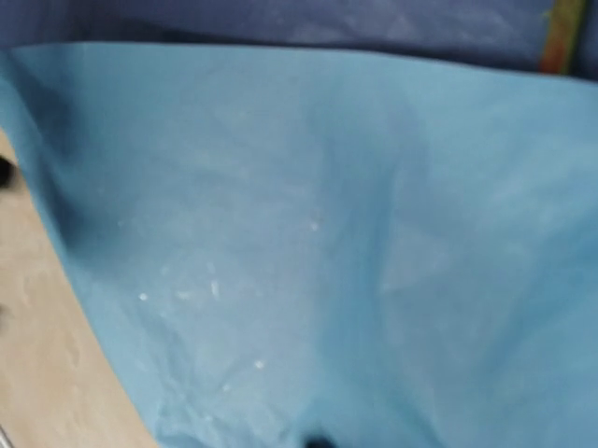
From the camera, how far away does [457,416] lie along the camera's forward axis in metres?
0.078

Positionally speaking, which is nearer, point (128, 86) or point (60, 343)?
point (128, 86)

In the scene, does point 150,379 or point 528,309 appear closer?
point 528,309

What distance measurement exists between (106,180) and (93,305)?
0.036 metres

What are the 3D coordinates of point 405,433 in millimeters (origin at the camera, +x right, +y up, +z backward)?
(21, -39, -84)

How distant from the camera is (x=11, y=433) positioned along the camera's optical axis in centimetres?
17.0

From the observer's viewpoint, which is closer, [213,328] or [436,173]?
[436,173]

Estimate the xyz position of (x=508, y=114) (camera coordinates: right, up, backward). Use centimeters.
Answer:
(3.2, 1.6, -6.6)

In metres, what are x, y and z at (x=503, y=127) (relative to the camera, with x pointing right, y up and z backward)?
(0.031, 0.014, -0.067)

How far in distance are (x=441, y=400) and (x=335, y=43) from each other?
66 mm

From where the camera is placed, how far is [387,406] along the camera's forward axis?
0.085 m

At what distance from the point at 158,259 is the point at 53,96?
58mm

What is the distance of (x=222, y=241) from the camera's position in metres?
0.100

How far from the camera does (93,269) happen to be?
4.87 inches

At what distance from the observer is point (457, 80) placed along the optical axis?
70 millimetres

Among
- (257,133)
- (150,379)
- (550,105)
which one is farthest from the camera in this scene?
(150,379)

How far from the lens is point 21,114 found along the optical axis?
5.08 inches

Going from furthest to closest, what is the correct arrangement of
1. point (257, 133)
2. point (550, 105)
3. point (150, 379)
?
1. point (150, 379)
2. point (257, 133)
3. point (550, 105)

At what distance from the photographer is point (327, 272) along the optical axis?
0.089 m

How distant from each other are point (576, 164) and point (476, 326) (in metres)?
0.030

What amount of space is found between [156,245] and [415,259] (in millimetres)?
61

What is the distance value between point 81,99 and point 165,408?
8.4cm

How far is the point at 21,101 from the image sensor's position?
0.128m
